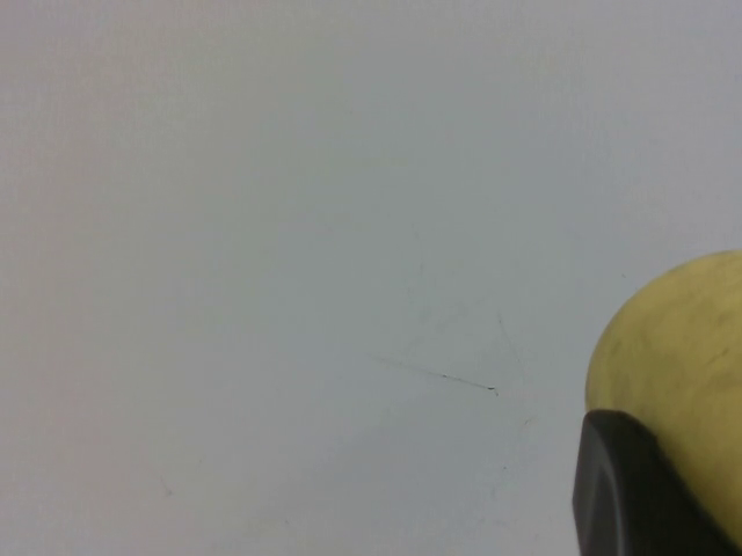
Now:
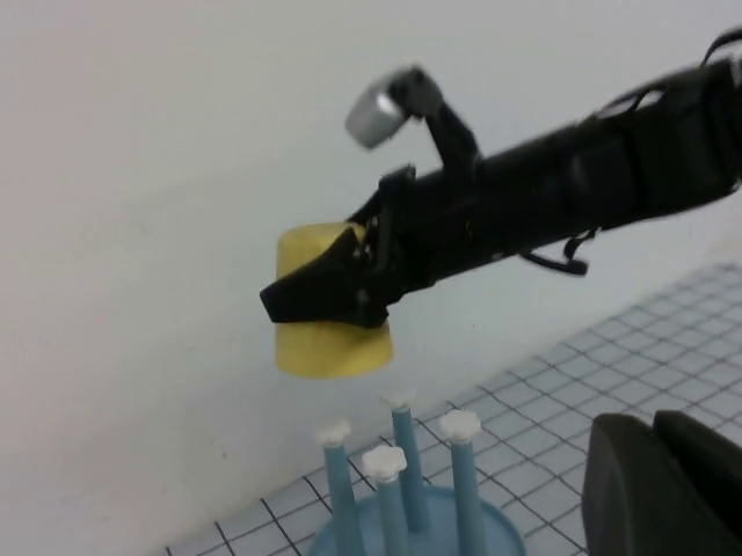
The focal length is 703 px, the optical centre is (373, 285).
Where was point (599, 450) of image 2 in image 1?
on the gripper
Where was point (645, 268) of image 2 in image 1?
out of view
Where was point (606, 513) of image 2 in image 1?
on the gripper
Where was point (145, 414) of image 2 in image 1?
out of view
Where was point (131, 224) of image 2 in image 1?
[158, 491]
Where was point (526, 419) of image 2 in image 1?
out of view
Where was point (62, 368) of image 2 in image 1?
out of view
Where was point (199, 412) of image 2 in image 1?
out of view
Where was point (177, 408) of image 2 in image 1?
out of view
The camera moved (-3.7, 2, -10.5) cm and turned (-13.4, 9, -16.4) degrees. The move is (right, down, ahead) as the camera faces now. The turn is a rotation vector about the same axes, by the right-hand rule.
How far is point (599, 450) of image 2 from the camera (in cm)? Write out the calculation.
Match in image 1: it moves with the camera, so can't triangulate
Depth by eye ~ 11.0 cm
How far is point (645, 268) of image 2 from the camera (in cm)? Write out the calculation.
Match in image 1: out of view, so can't triangulate
Depth by eye ~ 93.6 cm
